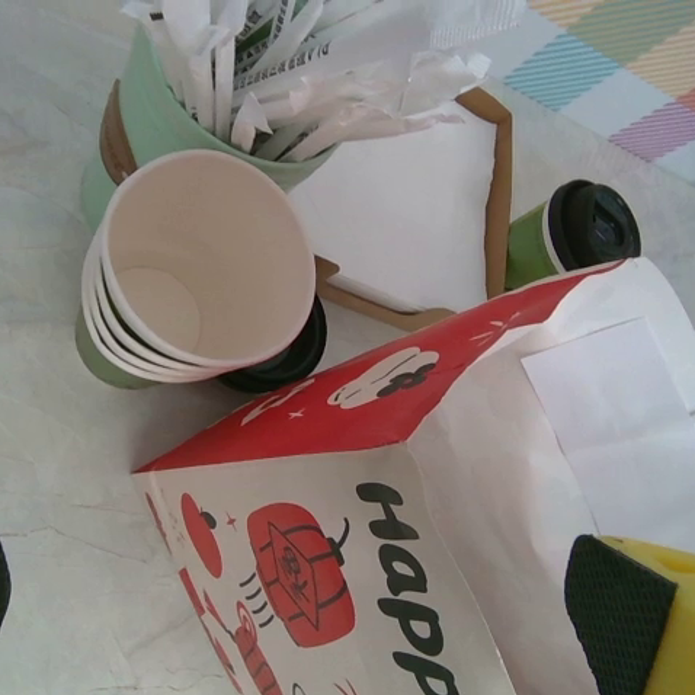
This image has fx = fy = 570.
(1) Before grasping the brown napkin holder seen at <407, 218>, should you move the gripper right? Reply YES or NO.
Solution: YES.
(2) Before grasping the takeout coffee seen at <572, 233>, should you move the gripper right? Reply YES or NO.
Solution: YES.
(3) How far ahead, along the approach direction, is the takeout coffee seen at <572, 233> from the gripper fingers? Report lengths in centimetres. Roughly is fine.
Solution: Roughly 33 cm.
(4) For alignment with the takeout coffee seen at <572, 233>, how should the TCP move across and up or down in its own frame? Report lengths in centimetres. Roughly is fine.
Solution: It's 21 cm to the right and 3 cm down in the gripper's frame.
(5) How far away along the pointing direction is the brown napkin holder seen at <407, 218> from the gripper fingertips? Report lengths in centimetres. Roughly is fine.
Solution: Roughly 37 cm ahead of the tips.
